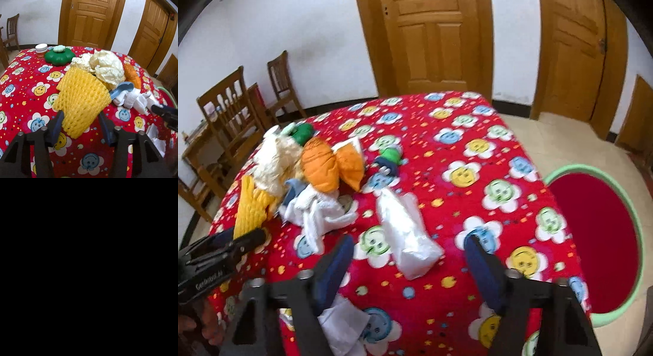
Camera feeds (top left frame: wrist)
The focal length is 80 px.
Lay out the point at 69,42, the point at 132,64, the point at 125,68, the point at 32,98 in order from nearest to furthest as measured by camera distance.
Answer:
the point at 32,98, the point at 125,68, the point at 132,64, the point at 69,42

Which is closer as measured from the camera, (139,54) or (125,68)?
(125,68)

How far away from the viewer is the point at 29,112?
11.6cm

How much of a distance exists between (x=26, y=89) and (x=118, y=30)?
4.984 feet

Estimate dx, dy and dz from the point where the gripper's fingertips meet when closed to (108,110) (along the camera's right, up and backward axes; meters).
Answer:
(0.048, -0.002, -0.025)

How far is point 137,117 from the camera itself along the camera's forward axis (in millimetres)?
154

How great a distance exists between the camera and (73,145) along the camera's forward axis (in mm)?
101

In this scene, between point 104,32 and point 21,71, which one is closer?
point 21,71

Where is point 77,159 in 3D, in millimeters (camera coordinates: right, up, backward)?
(-13, -99, -88)

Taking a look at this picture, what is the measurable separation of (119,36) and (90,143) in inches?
61.30

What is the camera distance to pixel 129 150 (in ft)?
0.34

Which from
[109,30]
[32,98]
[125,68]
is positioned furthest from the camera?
[109,30]

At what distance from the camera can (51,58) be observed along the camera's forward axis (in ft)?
0.69

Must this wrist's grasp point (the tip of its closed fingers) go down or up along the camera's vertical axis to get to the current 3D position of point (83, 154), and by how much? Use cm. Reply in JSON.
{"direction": "down", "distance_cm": 5.7}

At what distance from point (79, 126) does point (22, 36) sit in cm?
205.9

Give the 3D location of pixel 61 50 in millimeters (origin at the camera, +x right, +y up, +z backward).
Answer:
(-78, 114, -218)

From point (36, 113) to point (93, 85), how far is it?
10.6 cm

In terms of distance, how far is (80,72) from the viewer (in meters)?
0.12

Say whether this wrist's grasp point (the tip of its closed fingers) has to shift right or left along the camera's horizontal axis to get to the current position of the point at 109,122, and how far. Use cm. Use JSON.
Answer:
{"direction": "right", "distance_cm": 3.5}

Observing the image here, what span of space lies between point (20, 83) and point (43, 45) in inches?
5.61

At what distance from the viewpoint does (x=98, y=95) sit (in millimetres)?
110

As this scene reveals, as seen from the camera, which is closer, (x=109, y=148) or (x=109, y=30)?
(x=109, y=148)

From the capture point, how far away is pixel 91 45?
1.55 metres

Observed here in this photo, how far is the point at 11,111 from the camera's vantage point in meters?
0.10

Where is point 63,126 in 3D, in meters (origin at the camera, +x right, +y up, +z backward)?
(-0.035, -0.051, -0.103)

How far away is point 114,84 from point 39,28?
1.73m

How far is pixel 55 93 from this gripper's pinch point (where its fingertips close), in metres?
0.07
